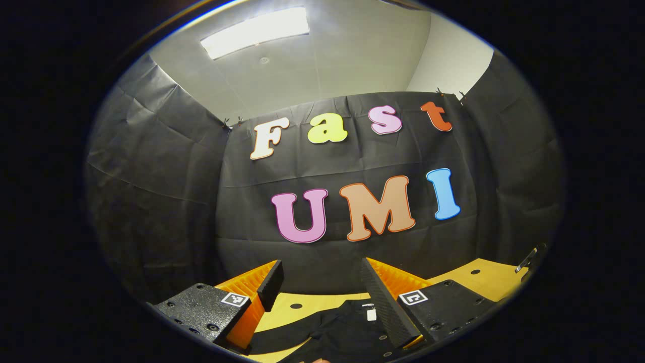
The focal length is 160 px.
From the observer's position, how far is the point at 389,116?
79.1 centimetres

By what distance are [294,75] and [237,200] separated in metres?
1.893

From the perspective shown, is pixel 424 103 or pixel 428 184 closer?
pixel 428 184

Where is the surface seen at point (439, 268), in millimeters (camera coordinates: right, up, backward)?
(586, -485, -518)

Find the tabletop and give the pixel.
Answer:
(484,276)

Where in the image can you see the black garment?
(342, 327)

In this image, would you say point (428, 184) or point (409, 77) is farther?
point (409, 77)

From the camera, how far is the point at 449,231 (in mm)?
552

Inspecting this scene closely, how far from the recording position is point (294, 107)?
1.016m

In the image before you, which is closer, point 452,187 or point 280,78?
point 452,187

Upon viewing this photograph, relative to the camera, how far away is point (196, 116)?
67.6 centimetres

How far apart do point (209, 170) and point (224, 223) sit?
1.262 ft

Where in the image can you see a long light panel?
(254, 33)

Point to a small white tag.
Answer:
[371, 314]

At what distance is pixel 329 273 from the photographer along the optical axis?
0.631 meters

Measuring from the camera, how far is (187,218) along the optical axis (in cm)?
58.5

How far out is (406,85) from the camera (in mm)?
1744

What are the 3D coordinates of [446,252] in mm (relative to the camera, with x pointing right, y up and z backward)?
(609, -387, -533)

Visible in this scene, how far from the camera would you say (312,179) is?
0.781 metres

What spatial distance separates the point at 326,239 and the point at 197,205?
72.7 centimetres

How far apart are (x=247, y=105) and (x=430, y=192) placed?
2.622 metres
